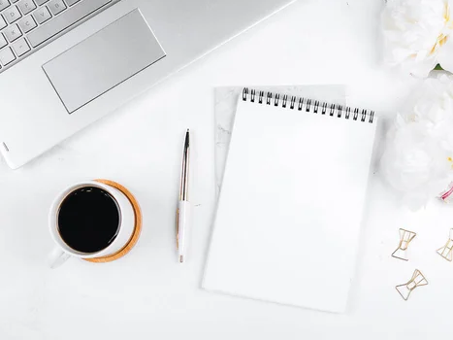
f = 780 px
**Question:** Tell me how far into the scene the pen at column 183, row 202 sits, measured from the camera.
**Answer:** It's about 803 mm away.

**Question:** How far apart, point to point, are the white mug at column 113, row 246 and the pen at column 183, row 202?
**Answer:** Around 89 mm, point to point.

**Question:** Give the depth of the keyboard key at column 68, row 17 relative to the camera.
**Answer:** Roughly 793 mm from the viewpoint.

**Question:** How far off is the spiral notebook at column 291, row 202 from the keyboard key at column 68, row 17?
**Answer:** approx 294 mm

**Question:** Camera-to-white mug at column 113, row 246 range?
**Answer:** 750 mm, roughly.

**Question:** What's the spatial distance between point column 246, row 58 and the coffee cup at column 89, row 222?
**Answer:** Roughly 235 mm in a straight line.

